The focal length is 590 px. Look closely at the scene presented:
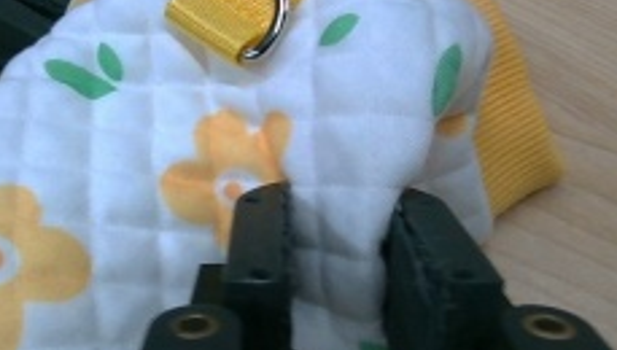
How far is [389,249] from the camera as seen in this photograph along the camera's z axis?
8.8 centimetres

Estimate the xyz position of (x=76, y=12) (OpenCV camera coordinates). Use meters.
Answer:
(-0.041, -0.028, 0.102)

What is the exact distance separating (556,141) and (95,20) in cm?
11.3

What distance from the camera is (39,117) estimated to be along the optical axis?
0.334 feet

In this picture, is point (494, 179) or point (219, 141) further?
point (494, 179)

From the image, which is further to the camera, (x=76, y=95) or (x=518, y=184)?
(x=518, y=184)

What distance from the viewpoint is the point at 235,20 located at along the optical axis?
104mm

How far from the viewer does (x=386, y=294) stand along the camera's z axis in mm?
89

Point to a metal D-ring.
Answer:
[233, 1]

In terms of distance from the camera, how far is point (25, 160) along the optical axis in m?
0.097

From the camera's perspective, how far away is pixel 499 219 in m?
0.142

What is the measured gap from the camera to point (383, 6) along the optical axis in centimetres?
9.7

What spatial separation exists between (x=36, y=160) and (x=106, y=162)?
0.011 meters

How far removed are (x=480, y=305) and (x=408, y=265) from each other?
0.040ft

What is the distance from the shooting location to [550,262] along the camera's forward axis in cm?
13.4

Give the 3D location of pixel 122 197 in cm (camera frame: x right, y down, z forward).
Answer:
(-3.2, 0.4, 9.8)

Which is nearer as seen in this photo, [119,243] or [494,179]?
[119,243]

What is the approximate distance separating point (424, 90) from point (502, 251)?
5.8 centimetres
